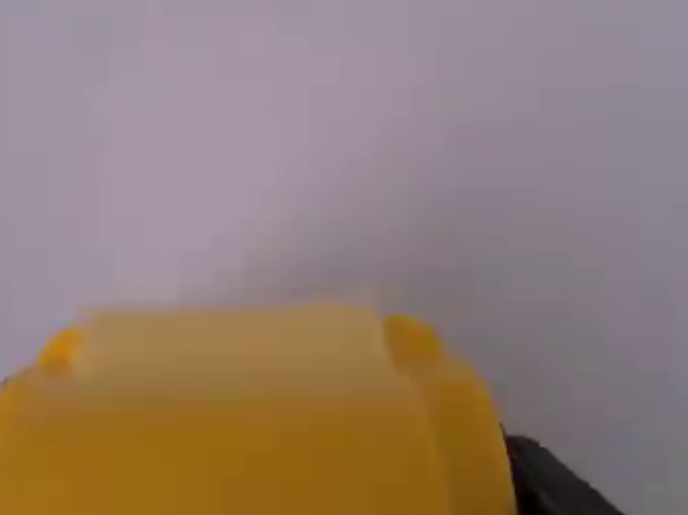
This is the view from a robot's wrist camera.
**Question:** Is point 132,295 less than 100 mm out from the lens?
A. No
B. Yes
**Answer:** A.

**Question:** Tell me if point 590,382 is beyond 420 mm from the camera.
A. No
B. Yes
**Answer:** A.

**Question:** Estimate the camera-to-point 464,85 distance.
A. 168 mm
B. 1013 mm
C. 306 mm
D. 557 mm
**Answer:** A.

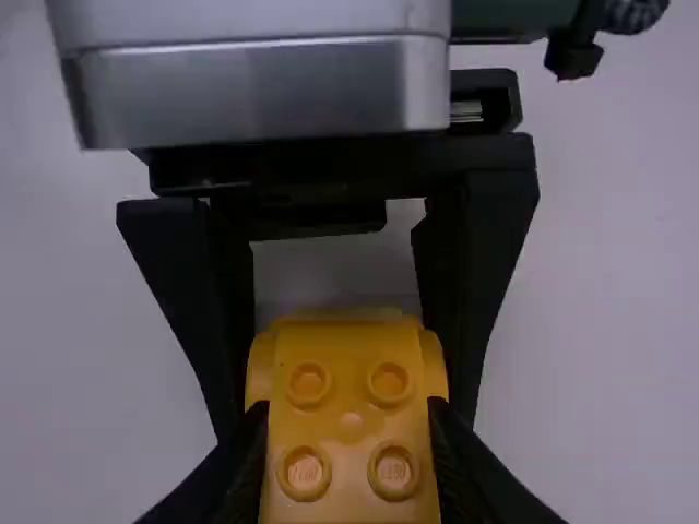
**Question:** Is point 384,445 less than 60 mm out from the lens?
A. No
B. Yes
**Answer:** A.

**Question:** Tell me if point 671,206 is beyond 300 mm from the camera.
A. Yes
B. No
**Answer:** B.

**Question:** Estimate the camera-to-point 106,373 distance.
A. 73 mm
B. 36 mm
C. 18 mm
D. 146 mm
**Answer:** D.

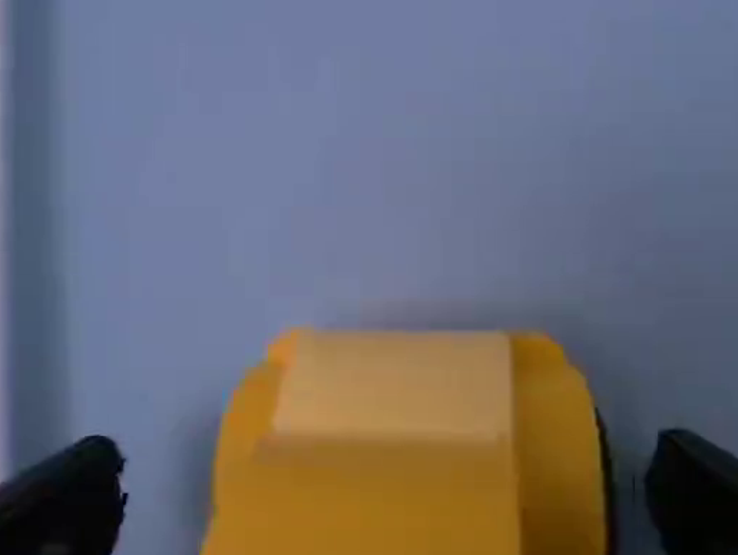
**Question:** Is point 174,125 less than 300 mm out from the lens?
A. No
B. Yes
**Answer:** B.

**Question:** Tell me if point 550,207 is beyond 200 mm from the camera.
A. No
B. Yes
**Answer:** A.

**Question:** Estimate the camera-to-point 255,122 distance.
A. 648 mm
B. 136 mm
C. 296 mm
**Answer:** B.

